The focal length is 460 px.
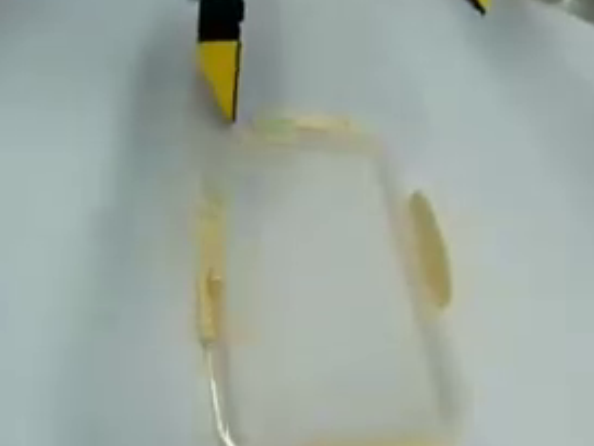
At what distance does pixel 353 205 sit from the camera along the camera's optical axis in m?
0.243

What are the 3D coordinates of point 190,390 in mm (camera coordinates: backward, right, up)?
(-174, -46, -63)

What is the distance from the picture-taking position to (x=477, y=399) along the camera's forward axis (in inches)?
7.43

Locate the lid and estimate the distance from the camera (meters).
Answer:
(323,299), 0.207 meters

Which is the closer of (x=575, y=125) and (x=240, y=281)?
(x=240, y=281)

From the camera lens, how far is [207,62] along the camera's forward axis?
0.220m

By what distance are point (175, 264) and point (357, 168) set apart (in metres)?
0.116

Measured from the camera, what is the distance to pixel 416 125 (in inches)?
11.66

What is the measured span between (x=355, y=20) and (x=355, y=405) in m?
0.308

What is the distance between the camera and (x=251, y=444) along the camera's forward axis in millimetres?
164

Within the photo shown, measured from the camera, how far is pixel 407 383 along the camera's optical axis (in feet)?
0.620

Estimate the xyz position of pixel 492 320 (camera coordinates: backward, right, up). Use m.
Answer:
(-0.216, 0.099, -0.050)

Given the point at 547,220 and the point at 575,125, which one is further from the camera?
the point at 575,125

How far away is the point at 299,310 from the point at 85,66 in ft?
0.705

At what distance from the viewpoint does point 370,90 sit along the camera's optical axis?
307mm

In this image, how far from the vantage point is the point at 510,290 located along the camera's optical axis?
230 millimetres

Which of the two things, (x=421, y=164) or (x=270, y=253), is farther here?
(x=421, y=164)

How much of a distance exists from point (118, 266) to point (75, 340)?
0.039m
